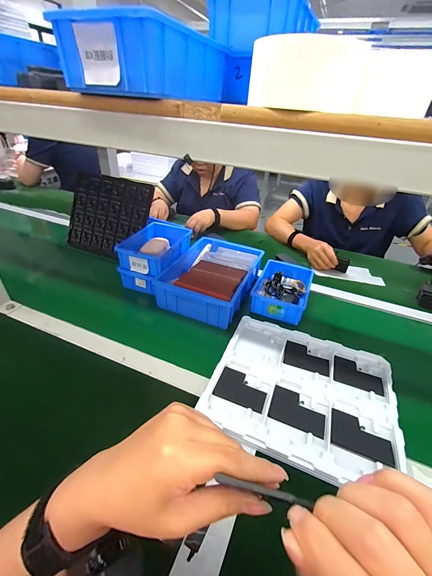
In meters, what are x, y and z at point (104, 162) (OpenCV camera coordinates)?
(-0.351, -0.397, 0.842)

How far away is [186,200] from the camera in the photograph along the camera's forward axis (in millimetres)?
1246

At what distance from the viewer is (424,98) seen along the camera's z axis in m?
0.27

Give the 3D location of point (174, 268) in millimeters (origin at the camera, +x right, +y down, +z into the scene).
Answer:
(-115, -52, 735)

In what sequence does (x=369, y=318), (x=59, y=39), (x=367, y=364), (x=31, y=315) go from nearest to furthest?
(x=59, y=39), (x=367, y=364), (x=31, y=315), (x=369, y=318)

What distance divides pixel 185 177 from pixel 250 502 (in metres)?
1.27

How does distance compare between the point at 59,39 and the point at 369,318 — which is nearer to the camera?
the point at 59,39

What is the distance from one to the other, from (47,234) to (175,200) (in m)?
0.98

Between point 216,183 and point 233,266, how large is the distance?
62.8cm

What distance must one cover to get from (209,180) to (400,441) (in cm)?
106.1

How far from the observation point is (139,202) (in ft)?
2.68

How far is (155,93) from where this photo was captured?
27.8cm

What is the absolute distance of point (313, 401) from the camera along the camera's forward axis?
1.555 ft

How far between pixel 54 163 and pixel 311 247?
146.8 centimetres

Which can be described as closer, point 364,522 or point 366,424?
point 364,522

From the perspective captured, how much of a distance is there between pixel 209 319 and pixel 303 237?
517 millimetres

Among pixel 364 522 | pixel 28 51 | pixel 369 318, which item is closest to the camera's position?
pixel 364 522

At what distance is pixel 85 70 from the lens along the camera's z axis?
286mm

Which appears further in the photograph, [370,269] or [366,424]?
[370,269]

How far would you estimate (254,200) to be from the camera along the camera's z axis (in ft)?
3.94

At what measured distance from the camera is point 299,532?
129mm

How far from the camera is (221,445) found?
0.567 feet

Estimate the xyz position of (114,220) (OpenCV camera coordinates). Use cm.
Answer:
(-32.5, -21.5, 85.3)
